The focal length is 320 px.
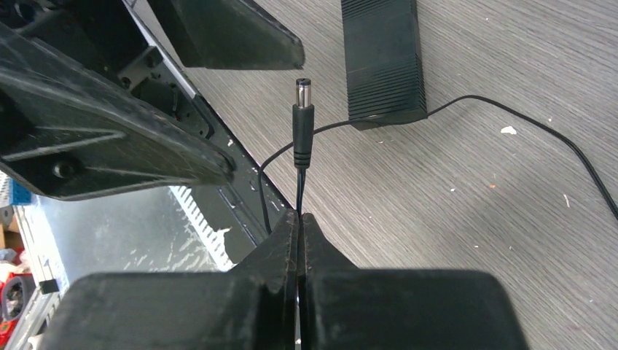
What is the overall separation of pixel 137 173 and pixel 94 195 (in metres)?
0.022

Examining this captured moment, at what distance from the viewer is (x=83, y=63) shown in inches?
5.29

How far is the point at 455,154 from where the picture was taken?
268mm

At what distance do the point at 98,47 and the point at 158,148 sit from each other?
8.8 centimetres

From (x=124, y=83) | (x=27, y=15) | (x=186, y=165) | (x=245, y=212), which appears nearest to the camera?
(x=186, y=165)

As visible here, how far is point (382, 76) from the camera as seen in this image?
27.9 cm

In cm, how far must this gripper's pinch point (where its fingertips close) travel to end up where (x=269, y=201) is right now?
22.0

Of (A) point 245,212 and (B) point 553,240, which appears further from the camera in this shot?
(A) point 245,212

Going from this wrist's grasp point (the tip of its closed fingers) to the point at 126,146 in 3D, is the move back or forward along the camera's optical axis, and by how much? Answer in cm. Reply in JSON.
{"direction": "back", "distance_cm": 4.3}

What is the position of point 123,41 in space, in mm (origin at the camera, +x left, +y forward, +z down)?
(94, 161, -71)

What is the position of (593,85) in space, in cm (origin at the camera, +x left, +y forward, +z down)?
(-20.7, 22.4, -6.7)

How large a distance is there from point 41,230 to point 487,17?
2.865 feet

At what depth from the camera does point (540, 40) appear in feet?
0.793

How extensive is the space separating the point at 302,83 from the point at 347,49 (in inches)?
8.27

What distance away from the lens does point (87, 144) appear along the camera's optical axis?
0.107m

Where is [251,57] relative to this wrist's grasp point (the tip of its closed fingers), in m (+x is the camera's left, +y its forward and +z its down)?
(0.023, 0.002, -0.077)

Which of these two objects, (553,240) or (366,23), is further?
(366,23)

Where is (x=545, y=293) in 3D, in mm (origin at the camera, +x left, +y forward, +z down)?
(-178, 230, 85)

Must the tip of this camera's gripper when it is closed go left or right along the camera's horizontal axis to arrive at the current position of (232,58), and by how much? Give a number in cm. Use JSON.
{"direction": "left", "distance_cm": 3.4}

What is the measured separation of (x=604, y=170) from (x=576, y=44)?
9.5 cm

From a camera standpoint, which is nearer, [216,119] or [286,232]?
[286,232]

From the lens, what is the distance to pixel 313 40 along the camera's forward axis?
35.0 centimetres

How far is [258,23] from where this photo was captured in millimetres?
137

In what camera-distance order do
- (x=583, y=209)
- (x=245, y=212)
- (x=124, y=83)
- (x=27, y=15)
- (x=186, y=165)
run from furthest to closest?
1. (x=245, y=212)
2. (x=583, y=209)
3. (x=124, y=83)
4. (x=27, y=15)
5. (x=186, y=165)

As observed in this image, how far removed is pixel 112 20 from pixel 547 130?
0.290 metres

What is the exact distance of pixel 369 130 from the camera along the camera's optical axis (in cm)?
30.9

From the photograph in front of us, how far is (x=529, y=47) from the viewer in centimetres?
24.5
